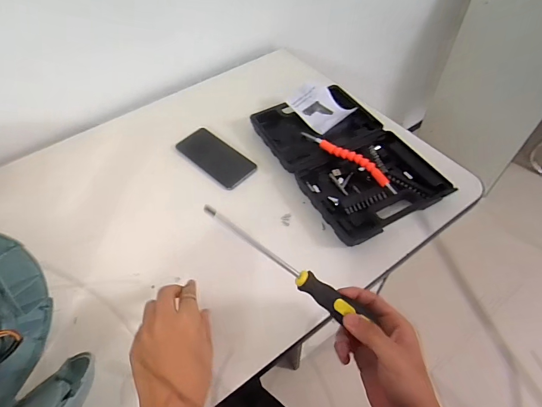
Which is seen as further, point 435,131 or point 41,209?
point 435,131

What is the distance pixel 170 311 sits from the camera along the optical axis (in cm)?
37.2

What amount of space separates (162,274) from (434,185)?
1.515 feet

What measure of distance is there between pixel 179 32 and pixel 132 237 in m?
0.852

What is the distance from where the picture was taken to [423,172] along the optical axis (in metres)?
0.583

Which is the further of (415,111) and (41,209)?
(415,111)

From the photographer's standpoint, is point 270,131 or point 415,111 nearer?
point 270,131

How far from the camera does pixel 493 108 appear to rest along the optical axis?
122.1 centimetres

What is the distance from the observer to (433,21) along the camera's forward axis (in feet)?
3.892

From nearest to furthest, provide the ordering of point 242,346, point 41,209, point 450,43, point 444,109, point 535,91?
1. point 242,346
2. point 41,209
3. point 535,91
4. point 450,43
5. point 444,109

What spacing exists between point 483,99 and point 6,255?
4.710ft

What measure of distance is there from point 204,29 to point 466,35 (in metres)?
0.852

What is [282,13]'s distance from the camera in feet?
3.668

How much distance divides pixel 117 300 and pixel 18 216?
0.246 metres

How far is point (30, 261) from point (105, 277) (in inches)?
4.29

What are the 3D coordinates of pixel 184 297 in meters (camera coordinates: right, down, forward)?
(-0.100, 0.109, 0.398)

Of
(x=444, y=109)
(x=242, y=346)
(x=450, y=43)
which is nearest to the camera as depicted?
(x=242, y=346)

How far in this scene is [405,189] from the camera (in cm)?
56.3

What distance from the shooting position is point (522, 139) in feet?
3.675

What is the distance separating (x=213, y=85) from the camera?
0.756m

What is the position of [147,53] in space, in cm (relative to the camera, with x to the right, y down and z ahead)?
(-41.1, -50.0, 114.5)

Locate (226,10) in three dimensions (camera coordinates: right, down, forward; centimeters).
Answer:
(-14.5, -62.6, 111.6)

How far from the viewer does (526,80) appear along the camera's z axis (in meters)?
1.064
